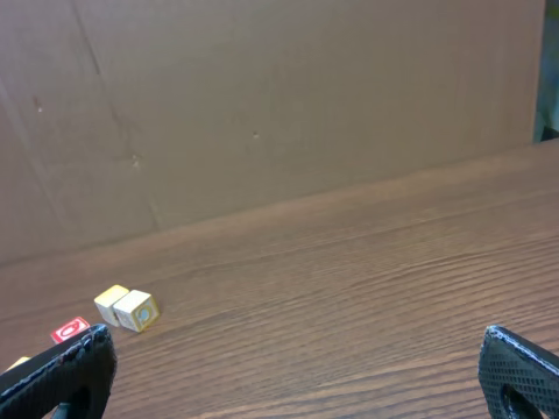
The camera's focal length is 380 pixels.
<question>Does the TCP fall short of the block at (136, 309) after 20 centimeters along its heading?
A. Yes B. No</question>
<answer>A</answer>
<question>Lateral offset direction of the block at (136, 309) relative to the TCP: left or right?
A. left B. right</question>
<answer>A</answer>
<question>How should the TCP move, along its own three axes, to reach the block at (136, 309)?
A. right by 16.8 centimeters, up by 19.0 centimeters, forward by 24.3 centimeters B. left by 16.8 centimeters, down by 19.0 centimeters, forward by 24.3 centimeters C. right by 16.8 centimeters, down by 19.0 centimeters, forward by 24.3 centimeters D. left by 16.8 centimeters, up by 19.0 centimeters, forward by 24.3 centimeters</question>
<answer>B</answer>
